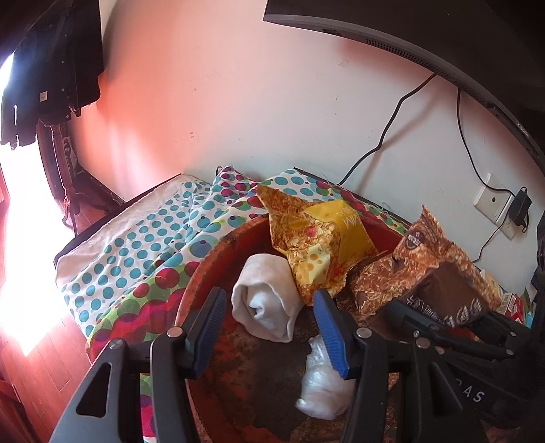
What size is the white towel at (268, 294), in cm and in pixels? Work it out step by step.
True size ≈ 7.0 cm
Opposite edges: (255, 336), (281, 256)
Apparent size = √((281 - 255)² + (336 - 256)²) = 84 px
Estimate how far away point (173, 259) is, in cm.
20.6
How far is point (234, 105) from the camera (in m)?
0.43
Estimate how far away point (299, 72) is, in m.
0.33
